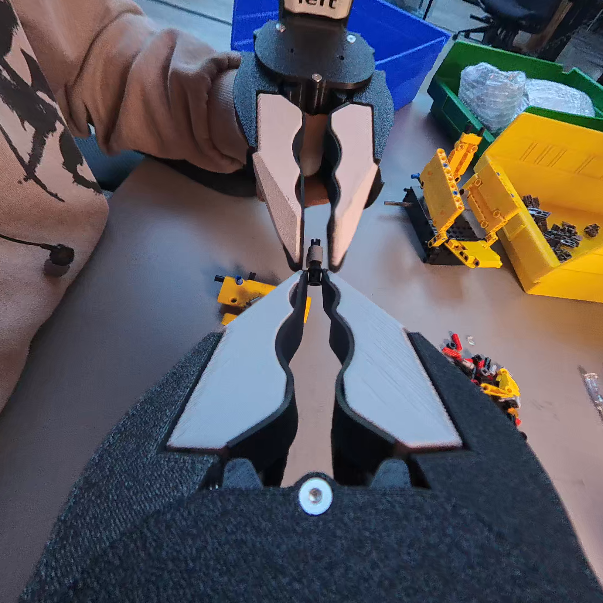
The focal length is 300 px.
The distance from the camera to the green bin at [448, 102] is 48 cm.
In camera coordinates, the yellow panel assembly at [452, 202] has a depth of 27 cm.
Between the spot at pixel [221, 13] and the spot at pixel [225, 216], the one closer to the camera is the spot at pixel [225, 216].
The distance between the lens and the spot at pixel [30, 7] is 22 cm.
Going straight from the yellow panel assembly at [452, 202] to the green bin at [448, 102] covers 33 cm.
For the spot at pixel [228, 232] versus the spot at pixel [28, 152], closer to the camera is the spot at pixel [28, 152].
